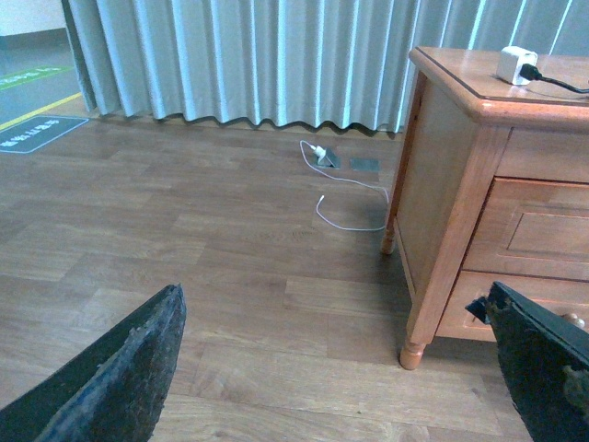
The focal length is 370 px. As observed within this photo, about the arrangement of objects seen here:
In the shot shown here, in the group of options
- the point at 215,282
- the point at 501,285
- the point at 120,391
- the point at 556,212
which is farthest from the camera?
the point at 215,282

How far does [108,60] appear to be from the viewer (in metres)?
1.65

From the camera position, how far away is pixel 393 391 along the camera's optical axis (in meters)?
0.66

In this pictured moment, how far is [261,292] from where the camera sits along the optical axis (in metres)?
0.87

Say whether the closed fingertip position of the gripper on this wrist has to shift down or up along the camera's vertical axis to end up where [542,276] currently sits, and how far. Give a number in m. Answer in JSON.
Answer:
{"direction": "down", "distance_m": 0.051}

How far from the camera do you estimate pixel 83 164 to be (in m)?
1.37

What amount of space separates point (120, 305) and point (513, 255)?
2.542 ft

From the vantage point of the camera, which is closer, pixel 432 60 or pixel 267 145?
pixel 432 60

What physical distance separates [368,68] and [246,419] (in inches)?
57.66

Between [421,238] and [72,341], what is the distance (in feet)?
2.33

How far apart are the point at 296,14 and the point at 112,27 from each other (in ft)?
2.59

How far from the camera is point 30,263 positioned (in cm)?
91.8

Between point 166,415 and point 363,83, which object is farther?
point 363,83

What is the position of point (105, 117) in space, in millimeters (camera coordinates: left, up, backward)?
(933, 540, -1804)

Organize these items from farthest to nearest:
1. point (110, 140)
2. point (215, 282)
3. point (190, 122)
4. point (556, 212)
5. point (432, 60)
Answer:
point (190, 122) → point (110, 140) → point (215, 282) → point (432, 60) → point (556, 212)

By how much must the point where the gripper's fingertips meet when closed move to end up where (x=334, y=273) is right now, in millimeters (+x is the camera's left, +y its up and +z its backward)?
(-94, -97, -834)

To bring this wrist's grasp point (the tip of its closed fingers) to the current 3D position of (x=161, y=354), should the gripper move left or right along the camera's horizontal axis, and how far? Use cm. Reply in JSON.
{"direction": "left", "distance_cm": 4.0}

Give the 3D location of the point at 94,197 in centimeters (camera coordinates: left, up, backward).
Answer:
(64.5, 9.4, -117.9)

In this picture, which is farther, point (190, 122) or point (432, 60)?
point (190, 122)

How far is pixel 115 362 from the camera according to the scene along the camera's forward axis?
2.71 inches

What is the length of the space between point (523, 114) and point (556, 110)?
0.112 ft

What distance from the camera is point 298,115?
1.75m

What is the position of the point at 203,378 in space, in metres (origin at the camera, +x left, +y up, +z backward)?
(0.165, -0.278, -0.671)

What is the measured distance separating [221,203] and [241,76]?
30.06 inches

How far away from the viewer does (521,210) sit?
1.549 feet

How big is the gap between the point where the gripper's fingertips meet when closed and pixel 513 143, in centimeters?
42.1

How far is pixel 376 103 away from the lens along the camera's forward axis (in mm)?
1640
